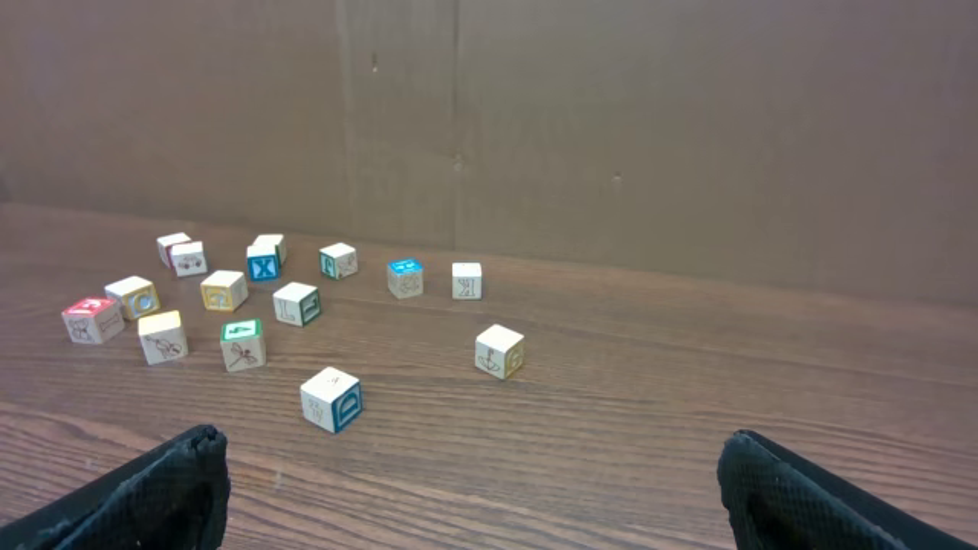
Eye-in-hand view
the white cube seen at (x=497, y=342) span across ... 3.9 cm.
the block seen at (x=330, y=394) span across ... 4.4 cm.
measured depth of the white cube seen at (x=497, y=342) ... 40.5 cm.
